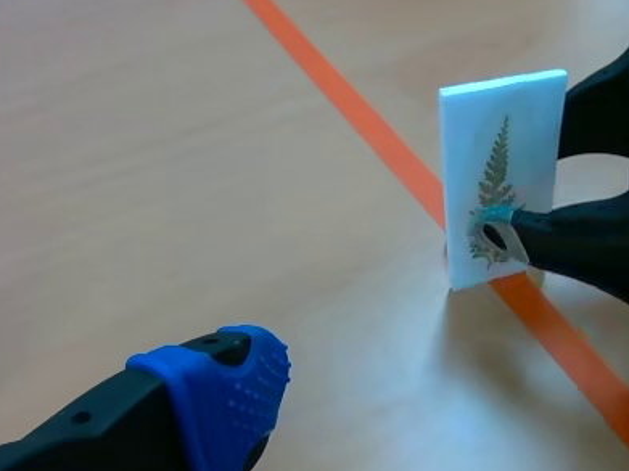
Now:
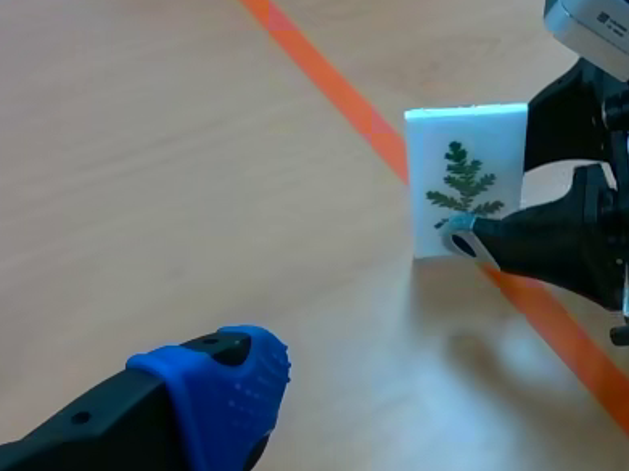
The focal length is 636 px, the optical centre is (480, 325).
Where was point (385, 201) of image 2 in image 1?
[387, 204]
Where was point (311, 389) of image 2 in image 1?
[310, 391]
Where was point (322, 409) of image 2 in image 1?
[321, 411]
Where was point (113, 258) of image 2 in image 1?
[114, 256]
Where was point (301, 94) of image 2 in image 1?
[304, 95]
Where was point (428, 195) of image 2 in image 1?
moved
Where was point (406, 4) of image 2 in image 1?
[410, 7]
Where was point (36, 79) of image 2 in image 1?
[39, 75]
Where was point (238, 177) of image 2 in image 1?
[241, 178]
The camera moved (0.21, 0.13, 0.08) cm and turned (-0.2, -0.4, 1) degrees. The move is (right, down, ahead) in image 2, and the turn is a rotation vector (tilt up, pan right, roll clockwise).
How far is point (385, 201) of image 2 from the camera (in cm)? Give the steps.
Match in image 1: (387, 204)
Lens distortion: small
With the camera's turn undone = (387, 204) rotated by (0.2, 0.4, -1) degrees = (389, 203)
Disparity in x = 389 - 385 = 4 px, too small to triangulate
Estimated depth ~ 36.1 cm
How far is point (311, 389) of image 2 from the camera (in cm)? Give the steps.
Match in image 1: (310, 391)
Lens distortion: small
With the camera's turn undone = (310, 391) rotated by (0.2, 0.4, -1) degrees = (316, 392)
Disparity in x = 316 - 311 = 5 px, too small to triangulate
Estimated depth ~ 29.5 cm
